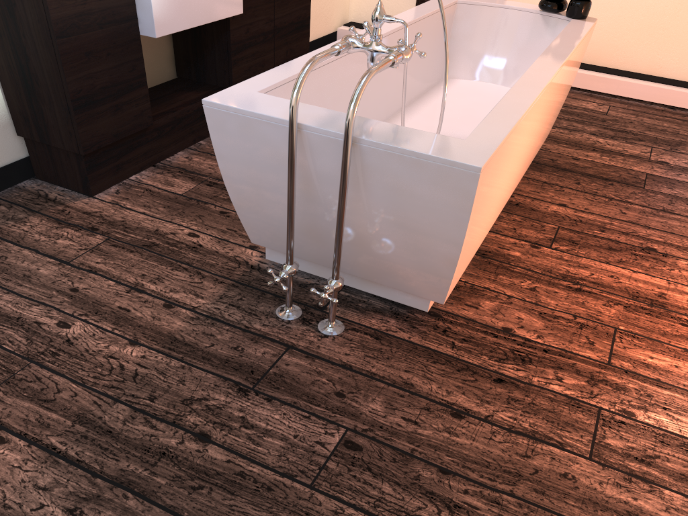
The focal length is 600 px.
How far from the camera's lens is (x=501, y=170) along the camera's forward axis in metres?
1.75

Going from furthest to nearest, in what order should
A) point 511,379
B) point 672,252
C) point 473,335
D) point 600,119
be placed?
point 600,119, point 672,252, point 473,335, point 511,379

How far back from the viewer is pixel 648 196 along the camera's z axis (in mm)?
2880

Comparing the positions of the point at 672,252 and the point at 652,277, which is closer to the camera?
the point at 652,277

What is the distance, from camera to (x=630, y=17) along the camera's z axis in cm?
404

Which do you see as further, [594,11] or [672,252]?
[594,11]

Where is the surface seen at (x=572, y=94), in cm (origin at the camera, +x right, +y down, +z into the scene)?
(159, -130, 414)

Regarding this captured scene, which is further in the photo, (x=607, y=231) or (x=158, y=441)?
(x=607, y=231)

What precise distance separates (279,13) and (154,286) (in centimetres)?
197

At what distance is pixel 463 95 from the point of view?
302cm

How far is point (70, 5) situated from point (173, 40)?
3.52 feet

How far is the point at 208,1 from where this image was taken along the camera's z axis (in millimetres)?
2614

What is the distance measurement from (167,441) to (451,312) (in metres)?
1.01

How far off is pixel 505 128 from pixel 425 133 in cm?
24

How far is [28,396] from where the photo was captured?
5.31 feet

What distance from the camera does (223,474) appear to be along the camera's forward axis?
1472 millimetres

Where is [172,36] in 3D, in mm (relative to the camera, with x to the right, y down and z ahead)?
(-897, -1281, 3111)

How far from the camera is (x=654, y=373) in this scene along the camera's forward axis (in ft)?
6.09

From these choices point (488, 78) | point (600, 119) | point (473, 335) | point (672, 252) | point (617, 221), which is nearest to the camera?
point (473, 335)

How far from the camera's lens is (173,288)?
6.69 ft

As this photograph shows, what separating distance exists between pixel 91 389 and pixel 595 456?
4.55 ft

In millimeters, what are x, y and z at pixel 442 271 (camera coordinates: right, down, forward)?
(290, -30, 1754)

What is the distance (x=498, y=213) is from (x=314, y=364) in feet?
3.40
